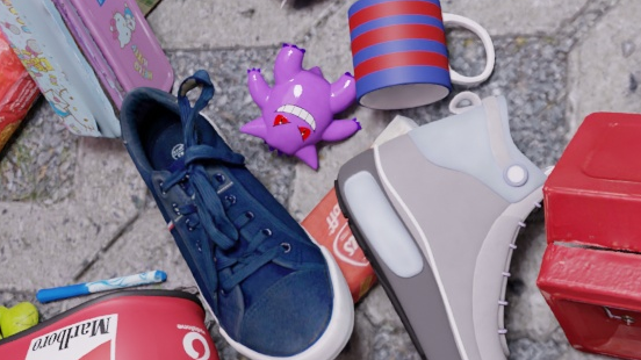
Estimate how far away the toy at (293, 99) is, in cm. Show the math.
Endpoints: (246, 71), (360, 130)
Actual size ≈ 10.6 cm
Apparent size = √((360 − 246)² + (130 − 71)²) = 128 px
Focal length ≈ 1070 px
Distance = focal length × actual size / apparent size = 1070 × 10.6 / 128 = 88.6 cm
